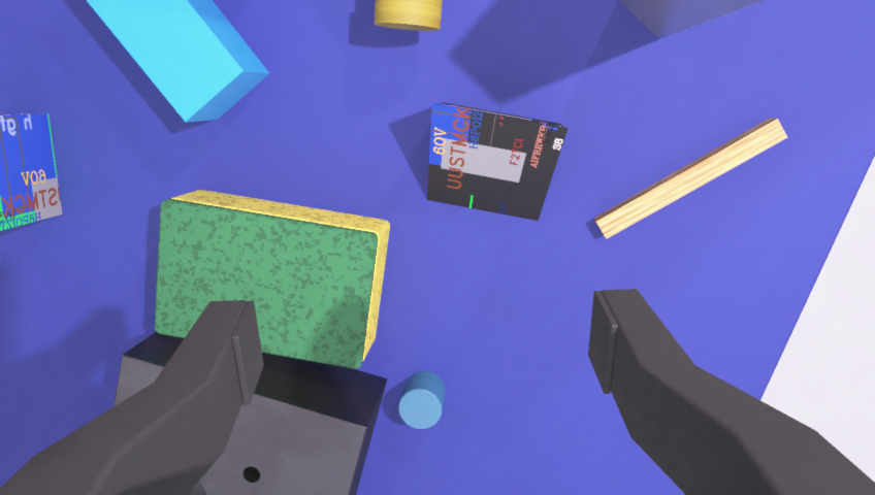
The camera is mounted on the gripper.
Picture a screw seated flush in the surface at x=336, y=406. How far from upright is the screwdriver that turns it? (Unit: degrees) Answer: 90
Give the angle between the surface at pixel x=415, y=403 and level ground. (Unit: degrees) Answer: 0
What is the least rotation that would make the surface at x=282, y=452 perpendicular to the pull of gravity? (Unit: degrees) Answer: 0
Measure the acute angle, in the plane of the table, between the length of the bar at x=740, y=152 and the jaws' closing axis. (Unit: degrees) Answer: 31
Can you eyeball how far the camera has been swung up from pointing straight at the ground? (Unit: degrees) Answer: 14
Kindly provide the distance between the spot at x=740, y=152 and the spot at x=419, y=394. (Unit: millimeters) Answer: 199
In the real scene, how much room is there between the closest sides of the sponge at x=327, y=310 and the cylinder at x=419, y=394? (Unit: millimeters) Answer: 29
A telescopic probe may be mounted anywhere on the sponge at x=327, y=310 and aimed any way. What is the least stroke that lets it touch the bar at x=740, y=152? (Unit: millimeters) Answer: 106
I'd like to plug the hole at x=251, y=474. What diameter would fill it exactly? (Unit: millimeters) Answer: 9
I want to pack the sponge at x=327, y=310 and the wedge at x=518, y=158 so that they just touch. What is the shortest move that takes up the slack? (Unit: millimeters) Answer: 23
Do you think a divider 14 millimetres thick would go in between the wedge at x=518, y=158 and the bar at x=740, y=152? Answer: yes
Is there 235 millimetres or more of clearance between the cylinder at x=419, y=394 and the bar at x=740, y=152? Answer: no
